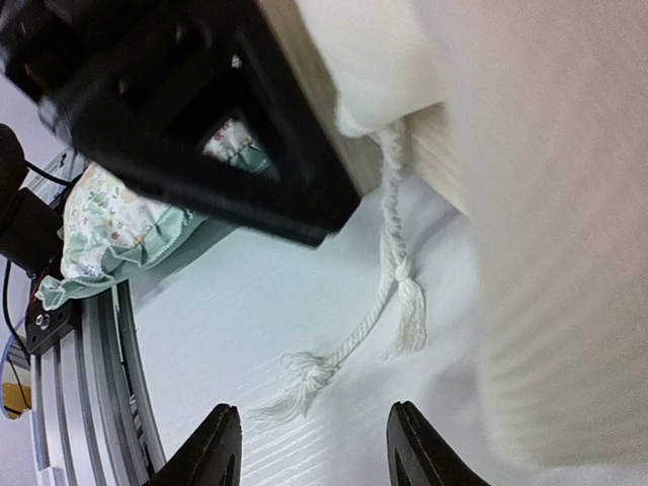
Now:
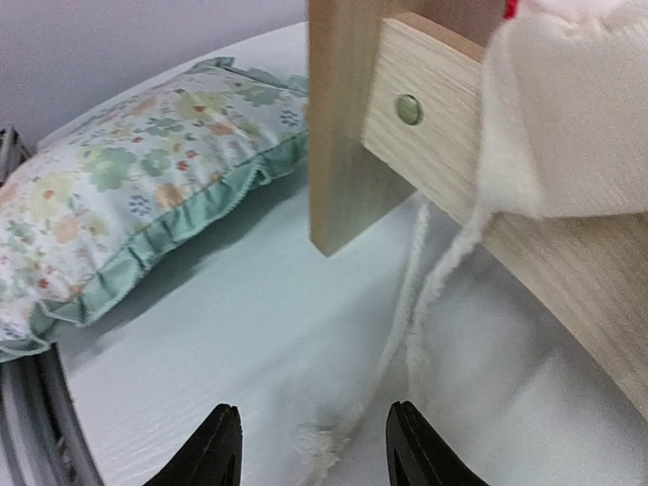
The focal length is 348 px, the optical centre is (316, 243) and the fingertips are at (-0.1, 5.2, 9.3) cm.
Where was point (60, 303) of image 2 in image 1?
[126, 249]
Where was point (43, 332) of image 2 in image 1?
[111, 270]
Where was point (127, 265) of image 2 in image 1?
[176, 216]
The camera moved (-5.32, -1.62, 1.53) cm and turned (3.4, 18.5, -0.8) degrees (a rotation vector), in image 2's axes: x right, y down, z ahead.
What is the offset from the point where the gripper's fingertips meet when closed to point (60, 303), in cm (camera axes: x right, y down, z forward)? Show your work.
Same point in image 1: (126, 249)
Lens distortion: too large to triangulate
Estimated depth ≈ 13.1 cm
Right of the camera ≈ -12.0 cm
Down from the camera ≈ 2.8 cm
From the fingertips = (right, down, depth) − fingertips = (-12.0, 2.8, 13.1) − (-0.1, 5.2, 9.3) = (-11.9, -2.4, 3.8) cm
If I closed now, would that point be between the fingertips? no
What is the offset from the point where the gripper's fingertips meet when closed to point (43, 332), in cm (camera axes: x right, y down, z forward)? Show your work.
Same point in image 1: (111, 270)
Lens distortion: too large to triangulate
Estimated depth ≈ 12.1 cm
Right of the camera ≈ -12.5 cm
Down from the camera ≈ 4.0 cm
From the fingertips = (right, down, depth) − fingertips = (-12.5, 4.0, 12.1) − (-0.1, 5.2, 9.3) = (-12.4, -1.2, 2.8) cm
If I closed now, would that point be between the fingertips? no
